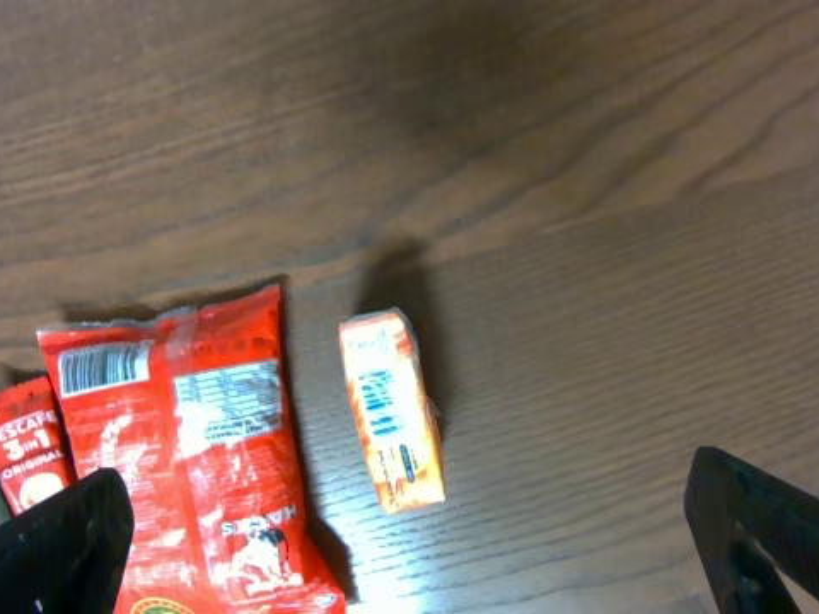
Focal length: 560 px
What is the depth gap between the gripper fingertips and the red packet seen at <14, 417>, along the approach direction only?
Measured along the approach axis, the fingertips are short of the red packet seen at <14, 417> by 133mm.
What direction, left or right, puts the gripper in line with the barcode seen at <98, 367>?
Measured against the claw, the barcode seen at <98, 367> lies left.
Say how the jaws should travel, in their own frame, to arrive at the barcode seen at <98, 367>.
In the end effector's frame, the offset from the fingertips to the barcode seen at <98, 367> is 128mm to the left, 52mm down and 132mm forward.
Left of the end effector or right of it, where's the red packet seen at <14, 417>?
To bring the tool in line with the red packet seen at <14, 417>, nudge it left.
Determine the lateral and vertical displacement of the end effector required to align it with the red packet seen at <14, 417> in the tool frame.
In the end effector's frame, pointing the fingers straight at the red packet seen at <14, 417> calls for a shift of 173mm to the left and 79mm down.
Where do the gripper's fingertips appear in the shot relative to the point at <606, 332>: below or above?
The gripper's fingertips appear below the point at <606, 332> in the shot.
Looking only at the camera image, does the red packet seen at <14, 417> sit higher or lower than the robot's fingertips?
In the camera image, the red packet seen at <14, 417> appears higher than the robot's fingertips.
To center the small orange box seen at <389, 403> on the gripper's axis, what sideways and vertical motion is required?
To line the gripper up with the small orange box seen at <389, 403> in its own frame, it should move 2mm to the left and 49mm down.
